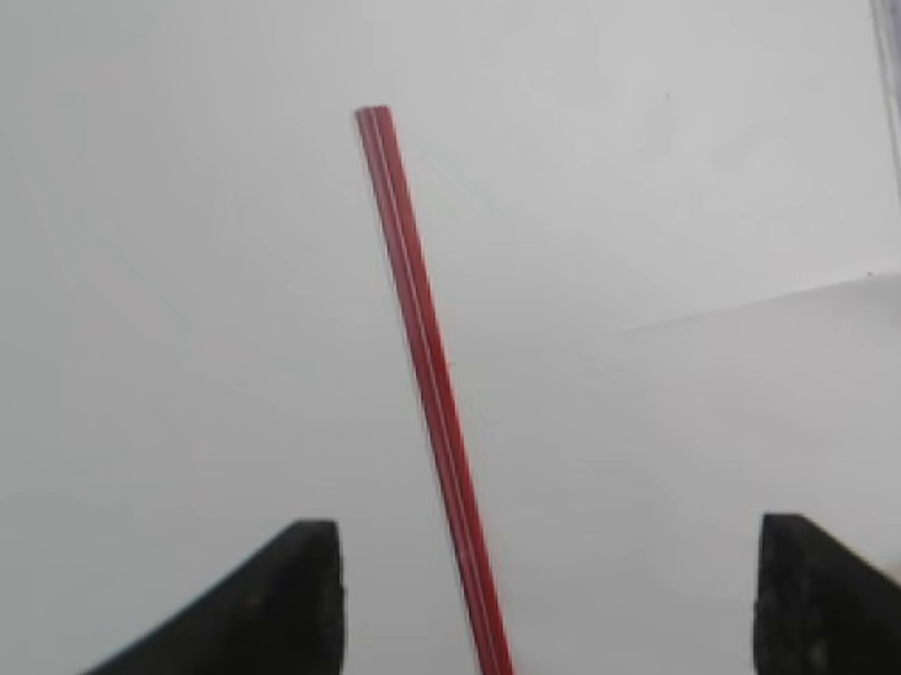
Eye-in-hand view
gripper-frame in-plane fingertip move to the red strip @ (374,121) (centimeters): left by 5 and up by 5
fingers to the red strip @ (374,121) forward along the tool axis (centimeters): 18
